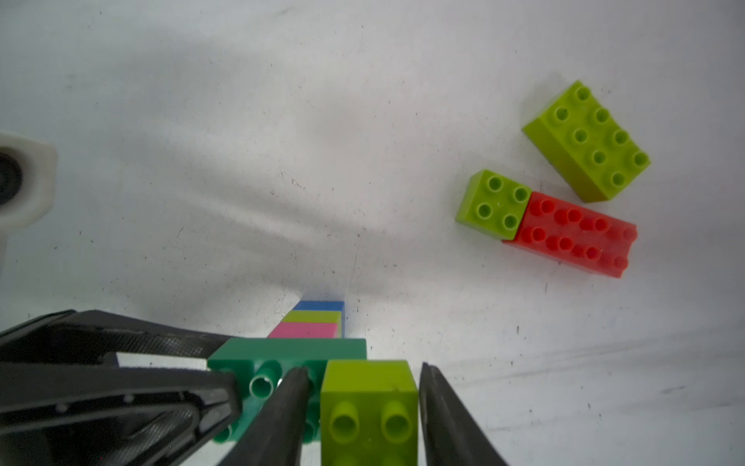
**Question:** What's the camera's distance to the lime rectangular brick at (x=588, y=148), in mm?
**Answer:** Roughly 158 mm.

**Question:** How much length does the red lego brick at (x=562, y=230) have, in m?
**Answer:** Roughly 0.065 m.

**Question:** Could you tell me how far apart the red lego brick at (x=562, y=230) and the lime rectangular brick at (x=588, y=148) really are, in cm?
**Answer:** Roughly 5.0 cm.

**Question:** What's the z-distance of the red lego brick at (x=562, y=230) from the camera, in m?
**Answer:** Roughly 0.156 m.

